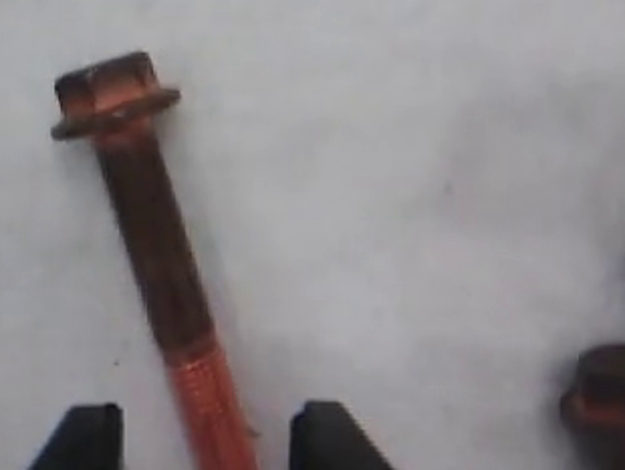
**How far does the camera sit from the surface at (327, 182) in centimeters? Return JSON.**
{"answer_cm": 17.3}

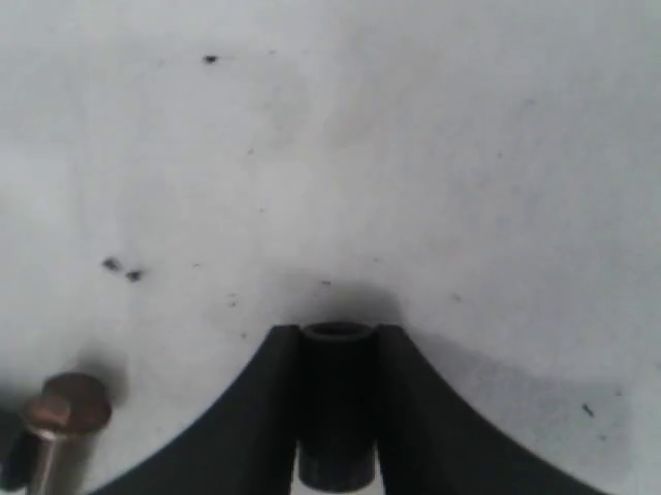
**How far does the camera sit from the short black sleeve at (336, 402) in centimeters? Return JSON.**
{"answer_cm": 10.4}

